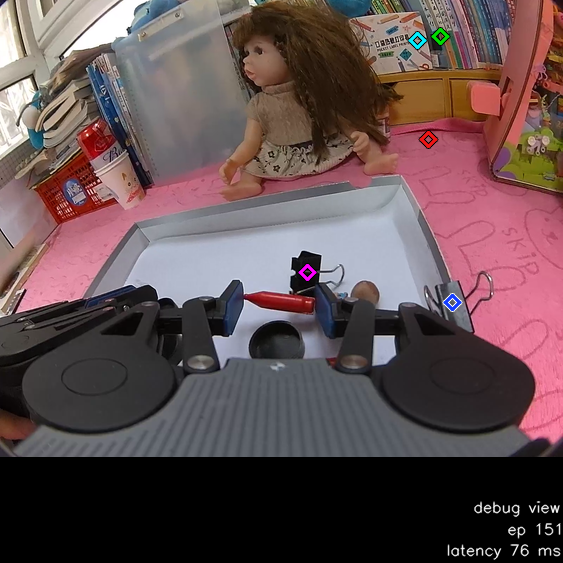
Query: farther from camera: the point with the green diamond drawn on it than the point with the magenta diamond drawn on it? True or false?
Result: true
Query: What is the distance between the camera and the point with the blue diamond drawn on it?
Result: ~10.9 centimetres
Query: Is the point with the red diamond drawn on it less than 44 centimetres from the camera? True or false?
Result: true
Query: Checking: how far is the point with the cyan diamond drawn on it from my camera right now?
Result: ~28.1 centimetres
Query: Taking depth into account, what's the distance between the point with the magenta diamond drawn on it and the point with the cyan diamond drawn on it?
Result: ~38.0 centimetres
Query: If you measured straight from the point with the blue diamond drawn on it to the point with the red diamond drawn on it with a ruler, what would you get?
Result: ~29.6 centimetres
